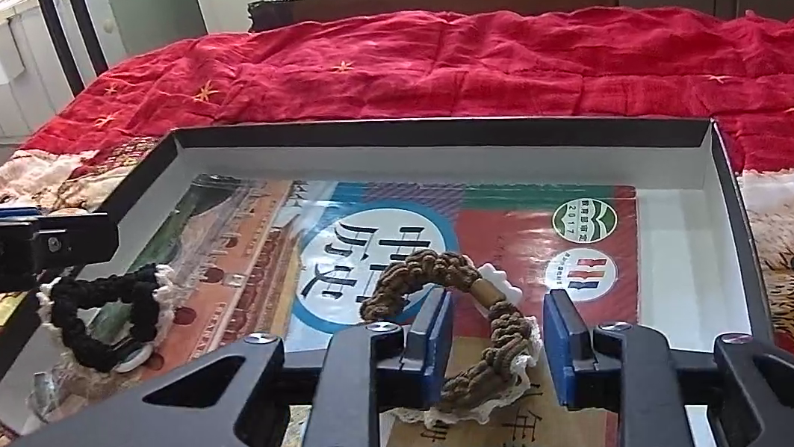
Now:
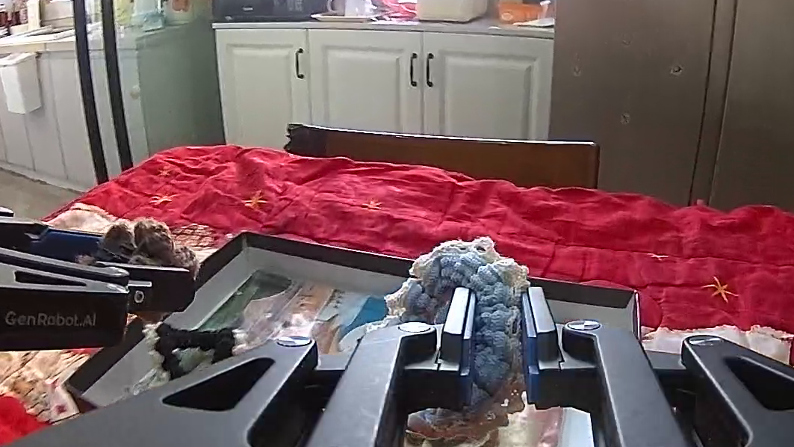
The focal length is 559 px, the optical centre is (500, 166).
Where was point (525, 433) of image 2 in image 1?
hidden
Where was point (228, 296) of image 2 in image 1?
[163, 219]
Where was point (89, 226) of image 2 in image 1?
[28, 173]
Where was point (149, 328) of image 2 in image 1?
[44, 292]
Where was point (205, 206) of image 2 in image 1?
[150, 114]
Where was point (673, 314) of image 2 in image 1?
[758, 150]
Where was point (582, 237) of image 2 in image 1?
[615, 64]
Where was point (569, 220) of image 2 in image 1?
[595, 45]
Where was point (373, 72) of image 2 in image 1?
out of view
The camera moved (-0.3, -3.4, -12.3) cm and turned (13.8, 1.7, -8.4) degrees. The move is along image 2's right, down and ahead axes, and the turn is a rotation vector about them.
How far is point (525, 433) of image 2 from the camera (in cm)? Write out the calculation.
Same point in image 1: hidden, so can't triangulate
Estimated depth: about 29.4 cm
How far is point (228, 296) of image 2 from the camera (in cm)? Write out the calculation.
Same point in image 1: (163, 219)
Lens distortion: too large to triangulate
Estimated depth: about 39.8 cm
